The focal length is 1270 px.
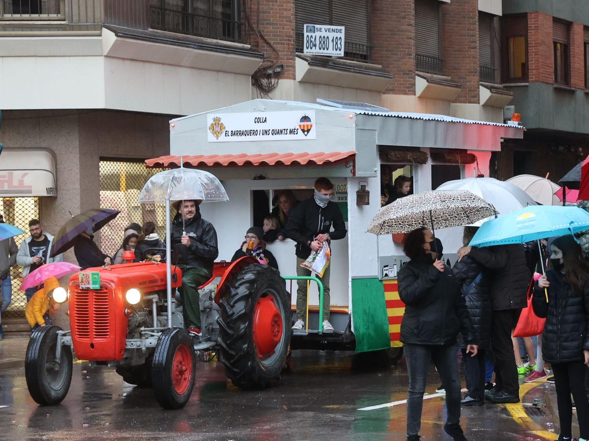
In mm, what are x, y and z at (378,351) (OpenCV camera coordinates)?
(1034, 1606, 15574)

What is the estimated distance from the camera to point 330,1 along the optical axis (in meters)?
26.9

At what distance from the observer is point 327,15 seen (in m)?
26.8

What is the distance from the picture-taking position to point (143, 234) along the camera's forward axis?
15.6 meters

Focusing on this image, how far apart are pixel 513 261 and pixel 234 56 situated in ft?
40.4

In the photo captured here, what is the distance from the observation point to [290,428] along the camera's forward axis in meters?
10.5

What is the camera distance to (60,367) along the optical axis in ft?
40.6

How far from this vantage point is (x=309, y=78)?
25138 millimetres

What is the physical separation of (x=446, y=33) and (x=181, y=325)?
20.4 metres

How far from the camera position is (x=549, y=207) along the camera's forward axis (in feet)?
32.1

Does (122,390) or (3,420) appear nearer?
(3,420)

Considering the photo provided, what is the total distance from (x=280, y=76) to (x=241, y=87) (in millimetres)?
996

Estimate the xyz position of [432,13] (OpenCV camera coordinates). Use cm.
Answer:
(334, -501, 3083)

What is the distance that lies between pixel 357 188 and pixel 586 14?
2401cm

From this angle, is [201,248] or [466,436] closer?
[466,436]

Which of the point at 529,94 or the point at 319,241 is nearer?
the point at 319,241

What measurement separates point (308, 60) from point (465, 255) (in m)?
13.5

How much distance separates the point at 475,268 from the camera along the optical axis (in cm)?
1184

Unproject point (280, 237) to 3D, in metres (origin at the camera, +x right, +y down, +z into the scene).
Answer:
(-0.15, 0.19, 14.32)

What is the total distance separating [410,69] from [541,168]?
902cm

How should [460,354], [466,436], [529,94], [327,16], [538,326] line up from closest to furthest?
[466,436], [538,326], [460,354], [327,16], [529,94]

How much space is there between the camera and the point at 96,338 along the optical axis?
1186cm

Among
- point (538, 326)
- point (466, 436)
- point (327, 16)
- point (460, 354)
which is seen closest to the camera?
point (466, 436)
